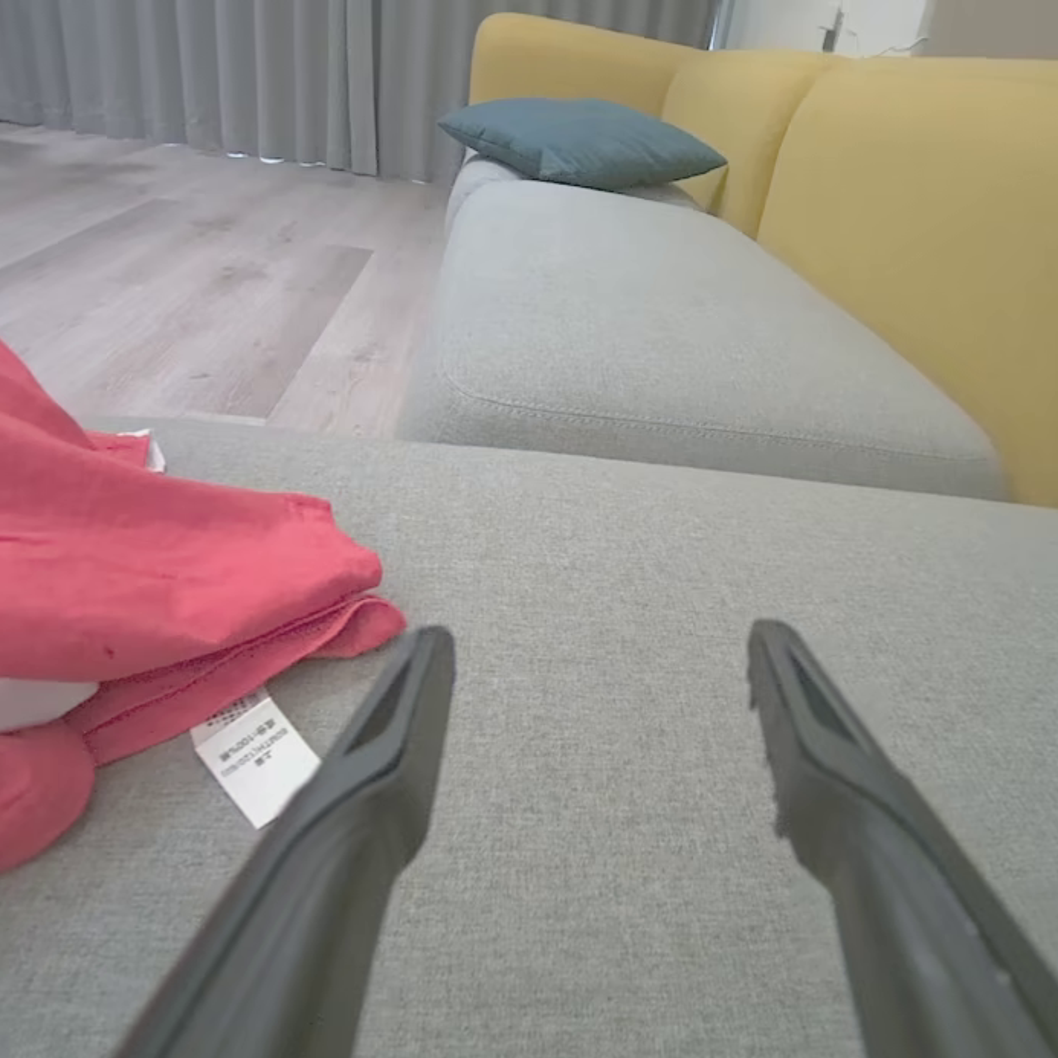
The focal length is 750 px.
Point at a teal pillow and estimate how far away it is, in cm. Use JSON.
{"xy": [585, 142], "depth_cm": 152.0}
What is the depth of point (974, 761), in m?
0.270
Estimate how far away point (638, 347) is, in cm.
67.9
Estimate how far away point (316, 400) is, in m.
1.307
